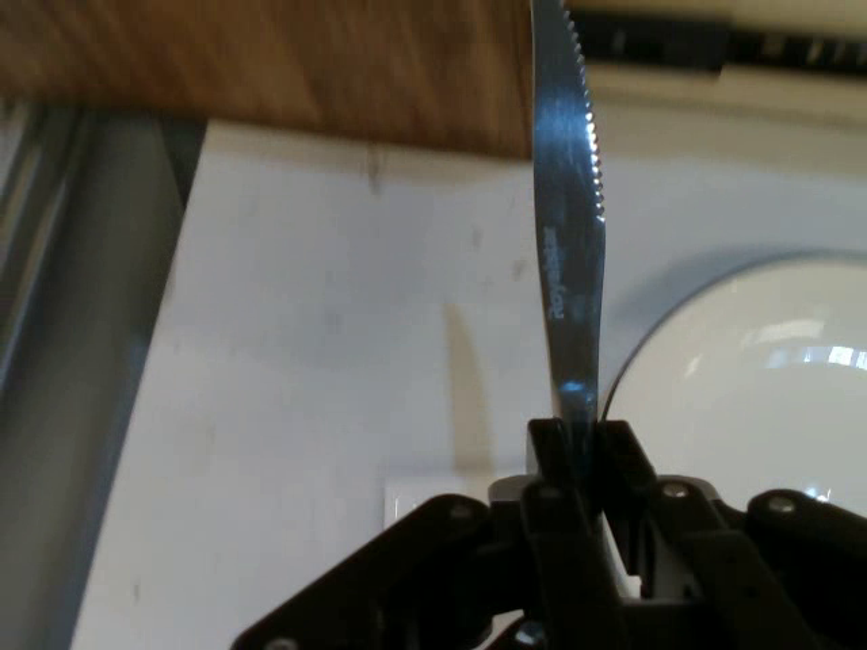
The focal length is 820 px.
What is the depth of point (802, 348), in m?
0.347
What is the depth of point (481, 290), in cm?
39.7
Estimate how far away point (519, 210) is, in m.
0.407
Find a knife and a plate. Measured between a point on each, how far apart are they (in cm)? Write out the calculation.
Knife: pixel (569, 229), depth ≈ 17.5 cm
Plate: pixel (759, 393), depth ≈ 34.8 cm
Offset across the image ≈ 11.9 cm
Depth offset = 34.8 - 17.5 = 17.3 cm
Distance = √(offset across the image² + depth offset²) = √(11.9² + 17.3²) = 21.0 cm
